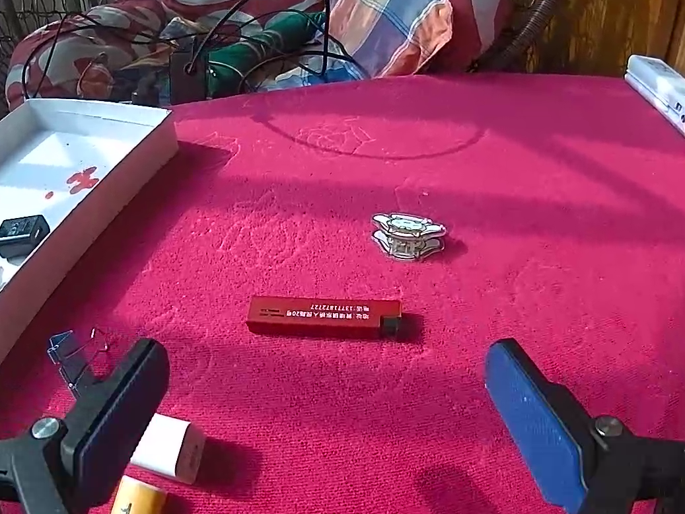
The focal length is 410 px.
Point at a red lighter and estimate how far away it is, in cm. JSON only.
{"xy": [281, 316], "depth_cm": 19.8}
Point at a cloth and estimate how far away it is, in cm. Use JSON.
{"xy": [390, 21], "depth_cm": 41.3}
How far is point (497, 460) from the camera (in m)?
0.146
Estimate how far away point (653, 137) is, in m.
0.309
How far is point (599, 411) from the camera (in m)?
0.151
